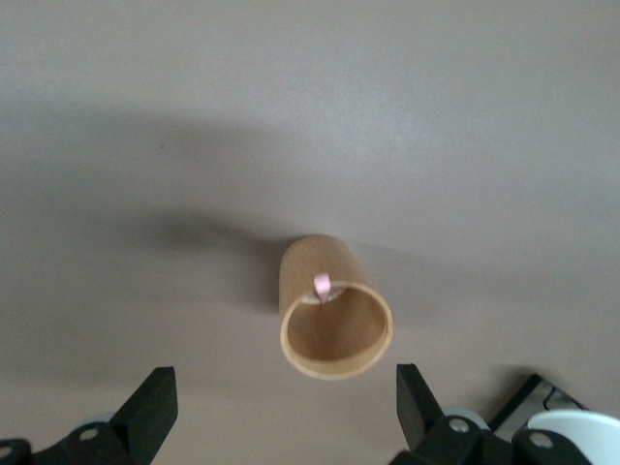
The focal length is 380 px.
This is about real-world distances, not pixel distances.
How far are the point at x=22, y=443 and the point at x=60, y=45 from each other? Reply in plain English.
A string stretched from the point at x=22, y=443 to the point at x=60, y=45 would measure 331 mm.
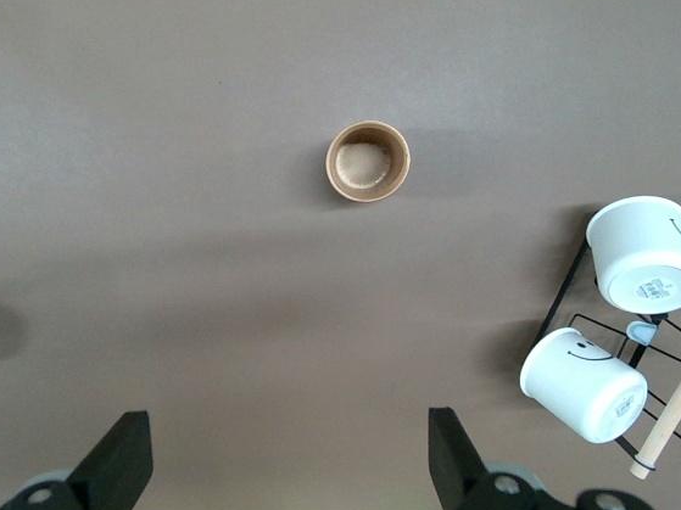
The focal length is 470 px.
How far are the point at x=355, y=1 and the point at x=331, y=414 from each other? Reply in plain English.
A string stretched from the point at x=355, y=1 to the point at x=331, y=414 would measure 526 mm.
